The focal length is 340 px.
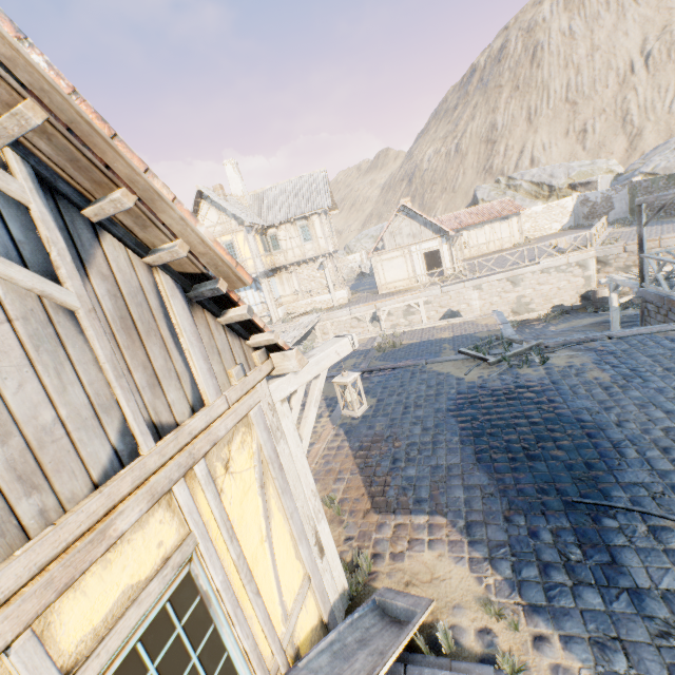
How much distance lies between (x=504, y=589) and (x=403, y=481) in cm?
216

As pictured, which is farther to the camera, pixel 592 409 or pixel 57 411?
pixel 592 409

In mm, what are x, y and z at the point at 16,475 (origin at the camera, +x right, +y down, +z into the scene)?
(-1351, 579, 1420)

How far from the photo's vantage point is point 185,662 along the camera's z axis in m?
1.96

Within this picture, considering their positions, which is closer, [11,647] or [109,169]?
[11,647]

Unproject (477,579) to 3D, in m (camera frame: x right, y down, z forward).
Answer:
(1.60, 2.77, 3.87)

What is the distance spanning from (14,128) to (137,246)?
0.74m

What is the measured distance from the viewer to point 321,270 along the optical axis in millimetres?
26094

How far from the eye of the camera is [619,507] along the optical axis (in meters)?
4.21

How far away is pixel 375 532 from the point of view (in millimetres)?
4867

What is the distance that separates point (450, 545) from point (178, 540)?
3644mm

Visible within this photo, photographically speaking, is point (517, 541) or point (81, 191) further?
point (517, 541)

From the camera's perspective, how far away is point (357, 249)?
45.0 meters

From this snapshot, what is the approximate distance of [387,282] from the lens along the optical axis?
1008 inches

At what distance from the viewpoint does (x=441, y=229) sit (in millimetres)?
23984

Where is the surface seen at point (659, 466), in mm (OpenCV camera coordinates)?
(4445, 1782, 4656)

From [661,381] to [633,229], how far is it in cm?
2387

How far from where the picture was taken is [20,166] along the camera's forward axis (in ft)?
5.22

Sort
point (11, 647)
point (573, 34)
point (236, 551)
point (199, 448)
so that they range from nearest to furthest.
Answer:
point (11, 647) < point (199, 448) < point (236, 551) < point (573, 34)

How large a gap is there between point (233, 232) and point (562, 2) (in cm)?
9282

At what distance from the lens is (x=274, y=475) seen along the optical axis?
302cm

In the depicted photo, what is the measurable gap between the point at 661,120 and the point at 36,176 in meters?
67.6

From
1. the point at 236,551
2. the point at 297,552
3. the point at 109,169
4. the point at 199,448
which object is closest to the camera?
the point at 109,169
